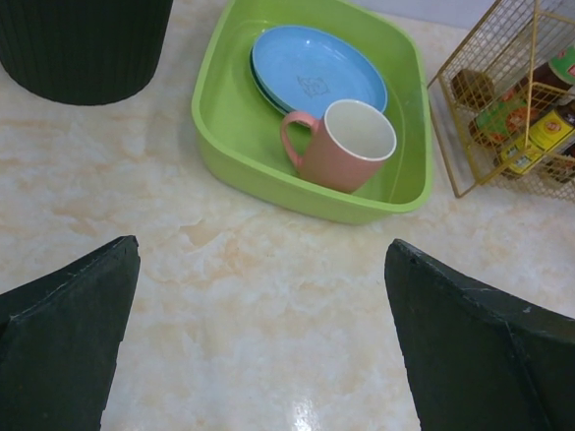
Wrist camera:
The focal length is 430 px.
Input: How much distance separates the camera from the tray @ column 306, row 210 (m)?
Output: It's 0.464 metres away.
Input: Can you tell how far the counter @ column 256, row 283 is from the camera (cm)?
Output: Roughly 42.7 centimetres.
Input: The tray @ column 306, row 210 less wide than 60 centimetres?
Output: yes
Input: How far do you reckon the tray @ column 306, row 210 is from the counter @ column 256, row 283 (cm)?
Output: The distance is about 9.8 centimetres.
